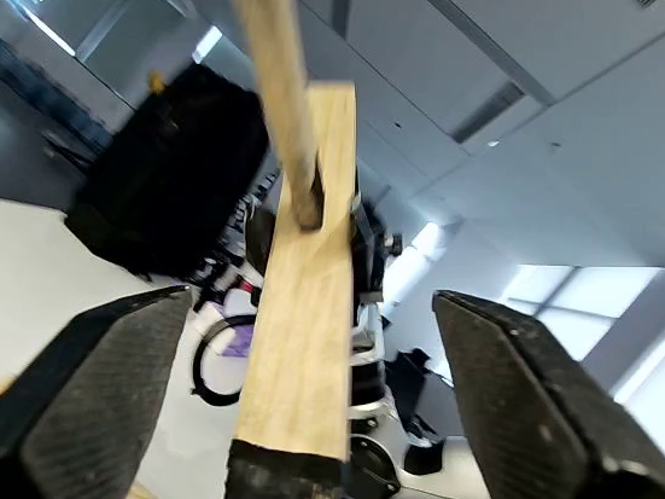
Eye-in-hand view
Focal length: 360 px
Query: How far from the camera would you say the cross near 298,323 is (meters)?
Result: about 0.125 m
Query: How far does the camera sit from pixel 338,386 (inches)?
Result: about 4.4 in
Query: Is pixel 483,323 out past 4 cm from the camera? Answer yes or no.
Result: yes
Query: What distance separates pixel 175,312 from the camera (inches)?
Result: about 3.5 in
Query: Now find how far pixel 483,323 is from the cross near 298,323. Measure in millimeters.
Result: about 68 mm
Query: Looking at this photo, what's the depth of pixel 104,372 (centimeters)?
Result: about 6.0 cm
